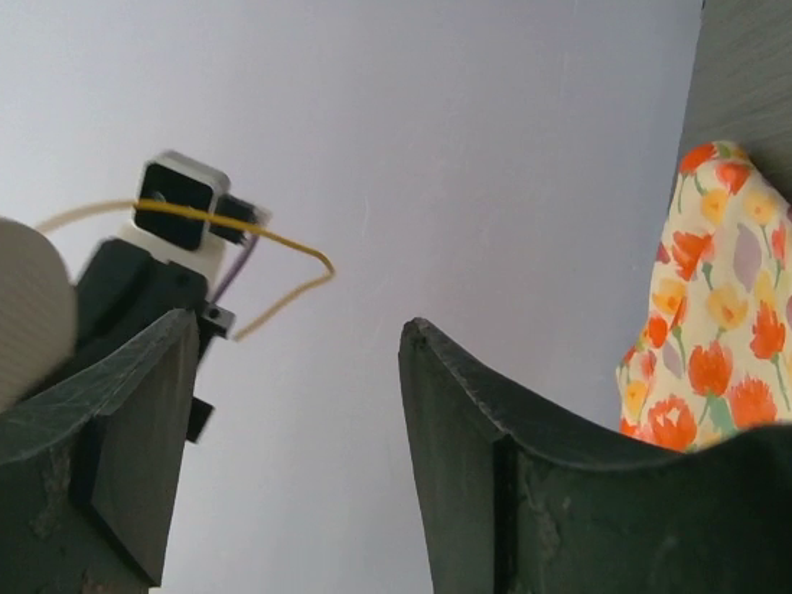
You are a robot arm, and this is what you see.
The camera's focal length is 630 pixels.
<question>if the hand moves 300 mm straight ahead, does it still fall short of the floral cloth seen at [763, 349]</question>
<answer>no</answer>
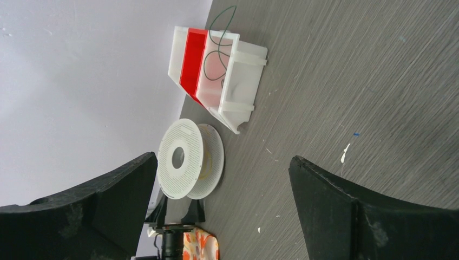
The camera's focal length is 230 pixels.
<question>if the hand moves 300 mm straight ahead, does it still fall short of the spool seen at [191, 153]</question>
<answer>no</answer>
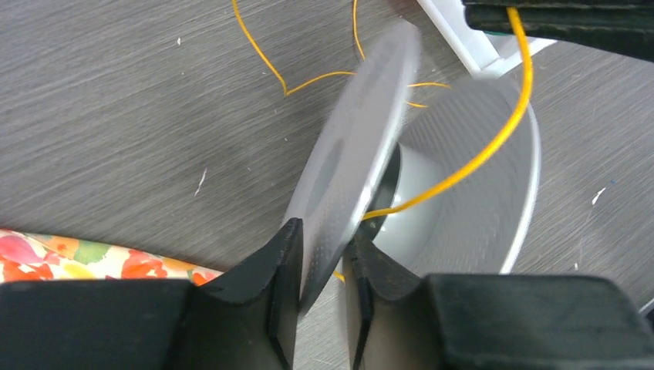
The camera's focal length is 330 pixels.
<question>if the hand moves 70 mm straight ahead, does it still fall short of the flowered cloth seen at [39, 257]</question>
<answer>no</answer>
